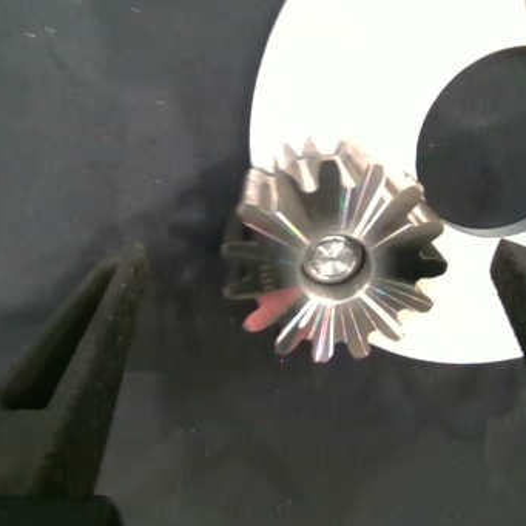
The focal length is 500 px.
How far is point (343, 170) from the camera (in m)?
0.103
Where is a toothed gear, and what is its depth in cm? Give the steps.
Location: (330, 255)
Opposite edges: (306, 338), (367, 155)
Span in pixels = sqrt((367 - 306)^2 + (338 - 155)^2) = 193 px
Physical span ≈ 4.4 cm
Depth = focal length * physical span / span in pixels = 500 * 4.4 / 193 = 11.4 cm
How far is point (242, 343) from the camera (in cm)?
16.3
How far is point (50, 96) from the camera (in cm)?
12.9
